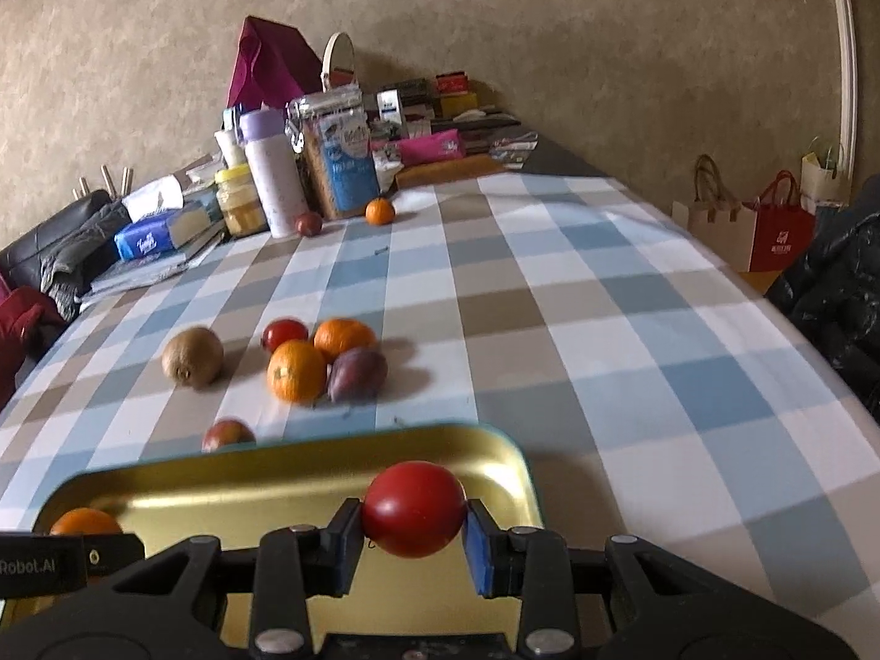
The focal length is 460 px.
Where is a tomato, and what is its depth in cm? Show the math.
Pixel: (414, 505)
Endpoints: (361, 509), (466, 509)
Span in the image = 466 - 361 = 105 px
Actual span ≈ 3.0 cm
Distance from the camera = focal length · actual span / span in the image = 460 · 3.0 / 105 = 13.1 cm
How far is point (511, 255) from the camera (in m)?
0.43
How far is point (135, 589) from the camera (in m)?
0.07
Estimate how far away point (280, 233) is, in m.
0.61
